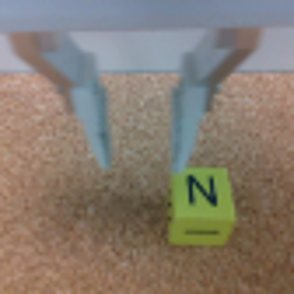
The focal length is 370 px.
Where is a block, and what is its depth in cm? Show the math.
Pixel: (201, 208)
Endpoints: (201, 169), (201, 243)
Span in the image = 243 - 169 = 74 px
Physical span ≈ 4.4 cm
Depth = focal length × physical span / span in the image = 370 × 4.4 / 74 = 22.0 cm
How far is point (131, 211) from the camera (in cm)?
24.3
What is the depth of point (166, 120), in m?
0.29
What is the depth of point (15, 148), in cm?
26.8
